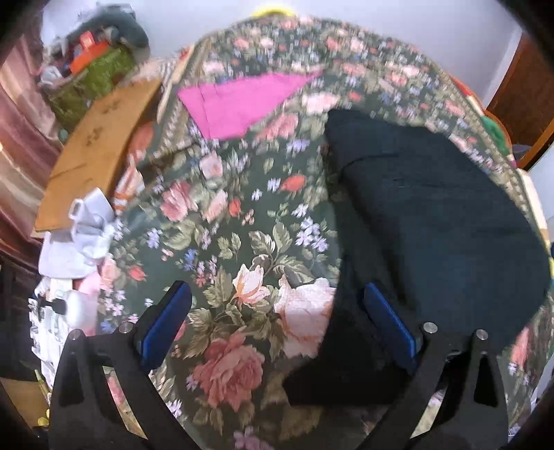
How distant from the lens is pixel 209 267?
190 millimetres

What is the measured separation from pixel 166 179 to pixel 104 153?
0.846 feet

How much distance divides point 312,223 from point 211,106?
1.007 feet

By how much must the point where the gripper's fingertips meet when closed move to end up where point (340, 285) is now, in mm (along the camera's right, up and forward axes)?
(41, -5, 0)

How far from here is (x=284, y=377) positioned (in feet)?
0.336

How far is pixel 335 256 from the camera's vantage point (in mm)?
142

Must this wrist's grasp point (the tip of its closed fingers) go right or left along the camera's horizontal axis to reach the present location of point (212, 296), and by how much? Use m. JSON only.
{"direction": "left", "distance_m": 0.056}

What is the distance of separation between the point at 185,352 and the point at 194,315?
0.122 feet

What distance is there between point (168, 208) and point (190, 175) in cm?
5.3

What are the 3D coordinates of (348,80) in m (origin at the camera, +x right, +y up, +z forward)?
(0.117, 0.236, 0.280)

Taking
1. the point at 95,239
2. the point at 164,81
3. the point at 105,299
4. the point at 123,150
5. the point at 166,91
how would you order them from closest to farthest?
the point at 105,299 < the point at 95,239 < the point at 123,150 < the point at 166,91 < the point at 164,81

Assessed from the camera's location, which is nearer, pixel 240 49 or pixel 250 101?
pixel 250 101

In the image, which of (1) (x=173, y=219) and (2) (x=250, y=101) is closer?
(1) (x=173, y=219)

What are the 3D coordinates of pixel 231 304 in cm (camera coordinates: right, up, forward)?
(-3.5, -6.2, 15.4)

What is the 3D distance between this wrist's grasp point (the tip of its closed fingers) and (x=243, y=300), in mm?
39

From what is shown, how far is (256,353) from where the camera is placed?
0.120m

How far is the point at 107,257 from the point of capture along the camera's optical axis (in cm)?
20.3

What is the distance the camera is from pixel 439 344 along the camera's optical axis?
5.0cm

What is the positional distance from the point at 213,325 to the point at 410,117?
39.4cm

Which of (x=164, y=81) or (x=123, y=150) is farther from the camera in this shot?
(x=164, y=81)

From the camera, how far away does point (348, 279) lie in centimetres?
12.8

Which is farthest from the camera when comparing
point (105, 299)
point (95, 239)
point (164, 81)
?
point (164, 81)

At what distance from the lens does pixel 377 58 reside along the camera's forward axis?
40.0 centimetres

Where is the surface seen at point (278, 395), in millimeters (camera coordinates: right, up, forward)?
(1, -101, 95)

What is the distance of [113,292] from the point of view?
0.185 metres

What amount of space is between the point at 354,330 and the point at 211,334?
0.109 meters

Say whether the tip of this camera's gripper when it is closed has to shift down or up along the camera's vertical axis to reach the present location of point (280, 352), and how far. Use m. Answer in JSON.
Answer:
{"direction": "down", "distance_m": 0.045}
